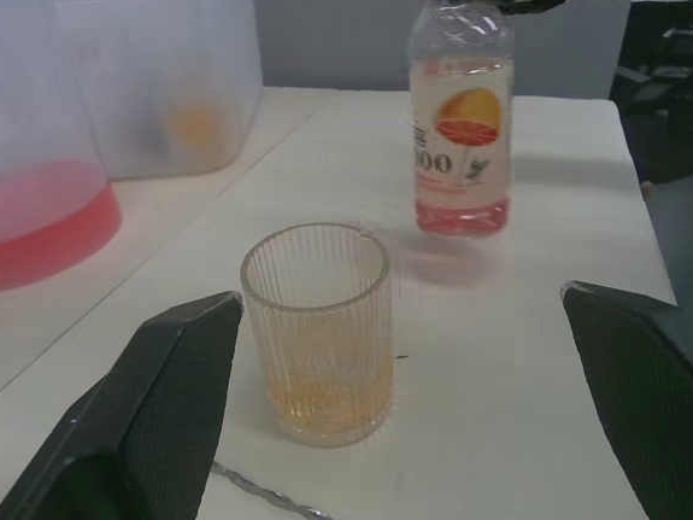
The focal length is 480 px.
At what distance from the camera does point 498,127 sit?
0.286m

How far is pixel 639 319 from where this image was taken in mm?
74

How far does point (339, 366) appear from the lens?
209mm

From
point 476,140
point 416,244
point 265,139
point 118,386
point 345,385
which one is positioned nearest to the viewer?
point 118,386

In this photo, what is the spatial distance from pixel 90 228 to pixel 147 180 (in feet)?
0.427

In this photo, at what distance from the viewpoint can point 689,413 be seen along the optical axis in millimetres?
63

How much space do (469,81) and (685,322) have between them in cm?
23.0

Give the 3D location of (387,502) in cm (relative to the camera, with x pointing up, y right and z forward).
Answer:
(-11.2, 1.9, 21.8)

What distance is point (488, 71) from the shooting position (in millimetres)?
269

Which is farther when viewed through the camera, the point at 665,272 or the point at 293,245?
the point at 665,272

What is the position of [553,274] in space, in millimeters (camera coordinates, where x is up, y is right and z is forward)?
(-10, 149, 340)

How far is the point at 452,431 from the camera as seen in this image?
0.804 feet

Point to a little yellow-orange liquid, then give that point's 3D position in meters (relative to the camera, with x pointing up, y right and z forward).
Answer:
[330,397], at (-0.063, -0.007, 0.219)

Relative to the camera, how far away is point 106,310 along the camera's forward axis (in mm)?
352

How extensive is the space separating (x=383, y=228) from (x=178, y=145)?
0.235m

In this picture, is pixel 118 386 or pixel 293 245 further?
pixel 293 245

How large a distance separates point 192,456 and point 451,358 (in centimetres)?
23.0

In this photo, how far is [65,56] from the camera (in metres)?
0.386
